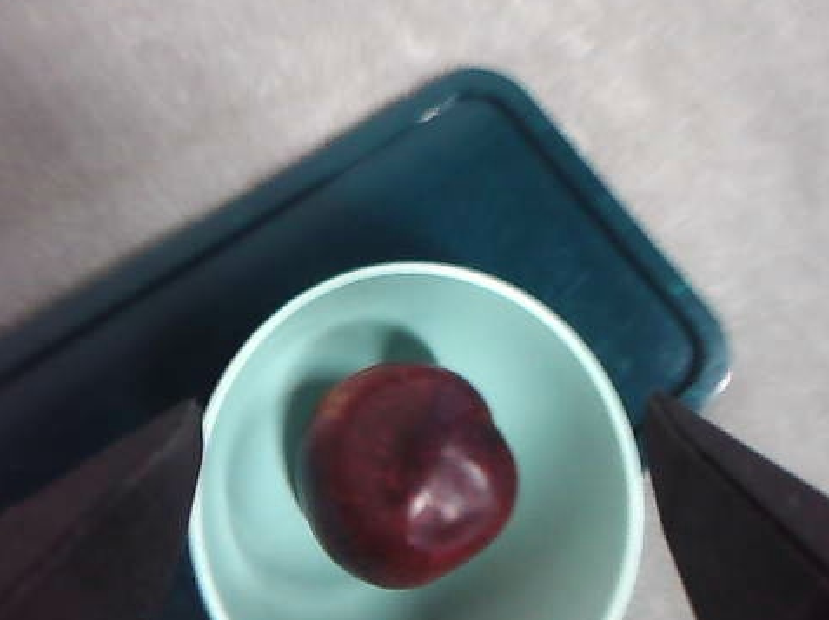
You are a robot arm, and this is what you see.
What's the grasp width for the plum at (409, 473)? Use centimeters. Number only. 5.8
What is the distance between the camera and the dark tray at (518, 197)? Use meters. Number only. 0.311
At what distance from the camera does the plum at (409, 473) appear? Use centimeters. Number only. 21.1
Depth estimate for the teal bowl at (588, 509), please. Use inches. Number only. 9.1
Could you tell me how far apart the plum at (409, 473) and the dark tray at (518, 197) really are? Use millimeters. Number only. 134
